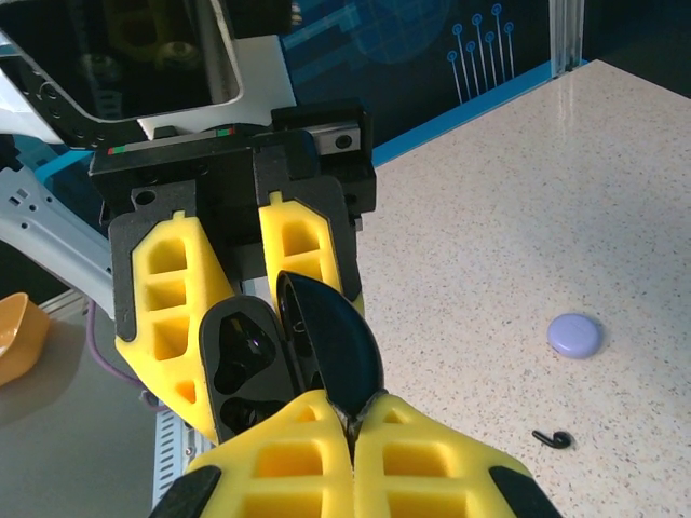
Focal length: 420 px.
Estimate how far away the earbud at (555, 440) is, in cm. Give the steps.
Physical span ~ 2.9 cm
Opposite edges: (539, 440), (572, 440)
Span in the image = 572 - 539 = 33 px
Distance = focal length * physical span / span in the image = 420 * 2.9 / 33 = 36.9 cm
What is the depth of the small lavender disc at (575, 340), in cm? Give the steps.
Physical span ~ 4.8 cm
Opposite edges: (575, 313), (575, 358)
Span in the image = 358 - 313 = 45 px
Distance = focal length * physical span / span in the image = 420 * 4.8 / 45 = 44.8 cm
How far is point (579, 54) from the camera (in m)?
0.779
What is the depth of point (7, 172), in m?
0.370
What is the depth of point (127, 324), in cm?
11.4
